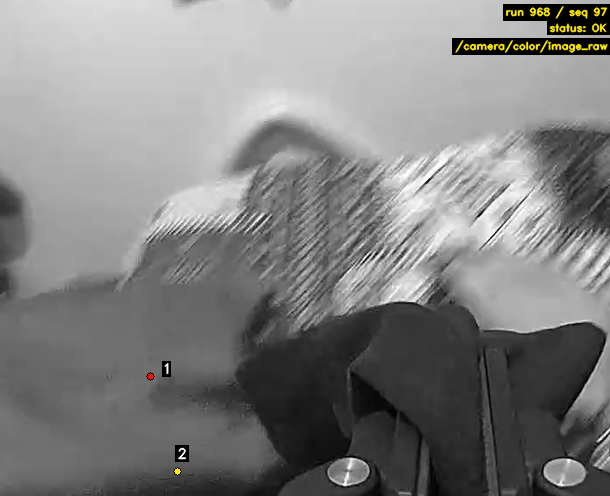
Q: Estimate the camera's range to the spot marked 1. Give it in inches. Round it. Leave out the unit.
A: 12
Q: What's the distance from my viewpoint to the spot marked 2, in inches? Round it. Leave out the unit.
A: 10
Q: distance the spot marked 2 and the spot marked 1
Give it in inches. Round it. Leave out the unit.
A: 3
